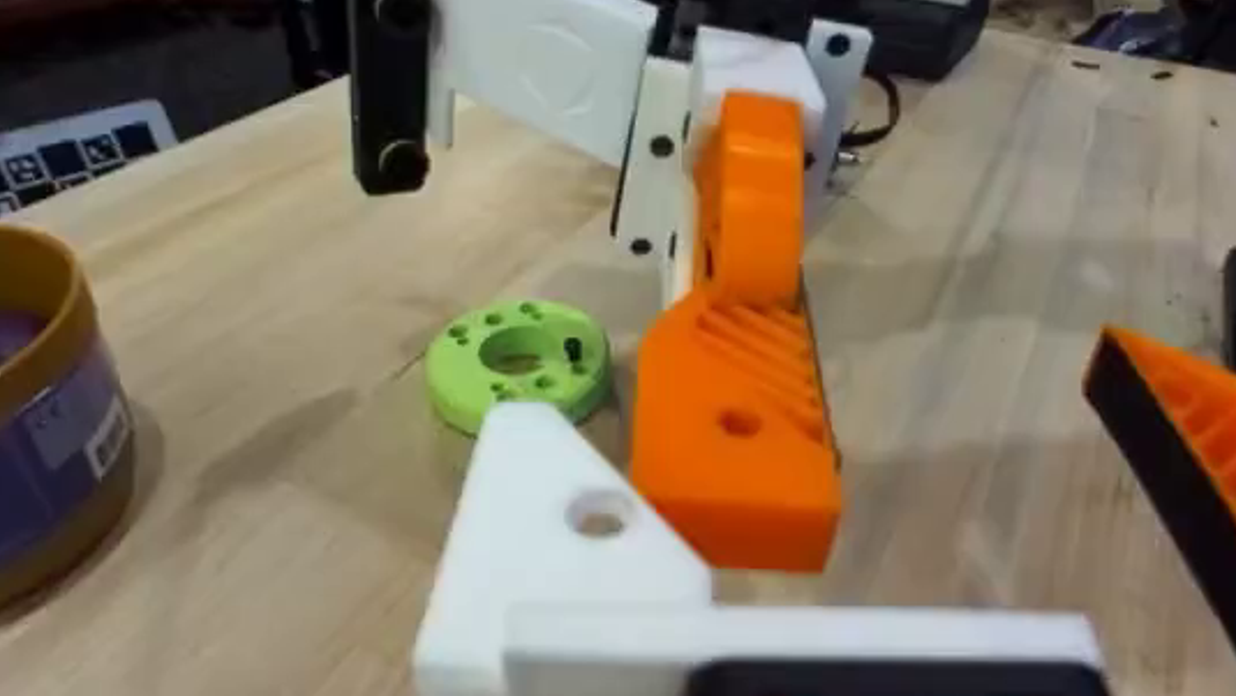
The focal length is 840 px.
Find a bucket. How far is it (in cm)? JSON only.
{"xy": [28, 440], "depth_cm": 28.4}
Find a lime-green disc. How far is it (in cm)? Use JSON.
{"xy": [523, 366], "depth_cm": 42.7}
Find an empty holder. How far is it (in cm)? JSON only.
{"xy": [460, 373], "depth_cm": 39.4}
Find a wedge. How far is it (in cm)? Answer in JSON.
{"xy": [735, 384], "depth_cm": 17.1}
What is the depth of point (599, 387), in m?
0.404
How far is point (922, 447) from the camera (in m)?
0.398
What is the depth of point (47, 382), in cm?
28.6
